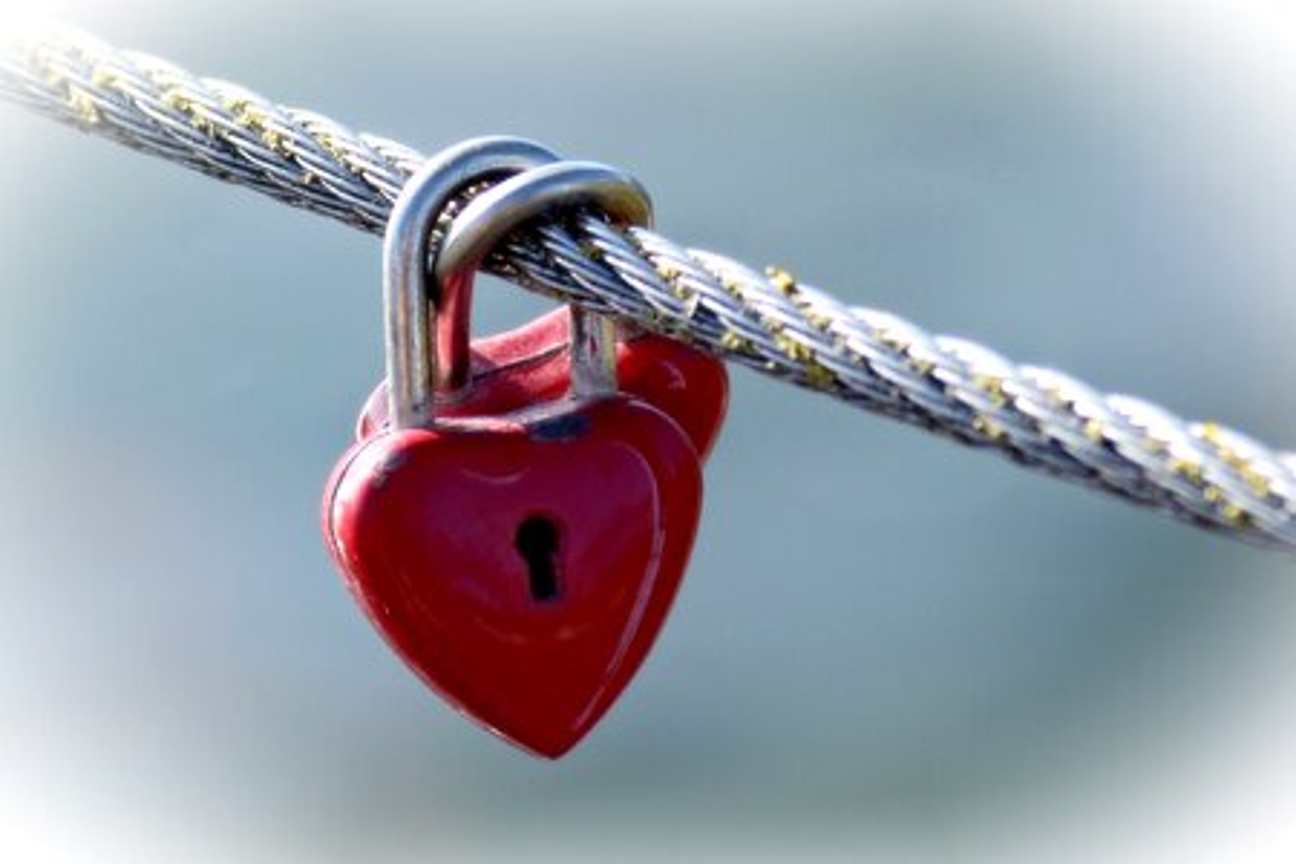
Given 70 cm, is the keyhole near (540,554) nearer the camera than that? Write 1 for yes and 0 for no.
1
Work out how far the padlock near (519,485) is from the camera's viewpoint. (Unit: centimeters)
Somewhere near 38.6 cm.
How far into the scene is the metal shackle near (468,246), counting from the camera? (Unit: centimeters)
About 37.7 cm.
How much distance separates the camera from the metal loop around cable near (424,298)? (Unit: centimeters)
It's roughly 38.0 cm from the lens.
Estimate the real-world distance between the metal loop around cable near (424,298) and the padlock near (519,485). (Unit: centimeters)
I'd say 2.2 cm.
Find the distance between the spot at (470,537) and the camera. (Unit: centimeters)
The spot at (470,537) sits about 38.5 cm away.
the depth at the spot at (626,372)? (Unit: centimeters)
I'd estimate 40.6 cm.
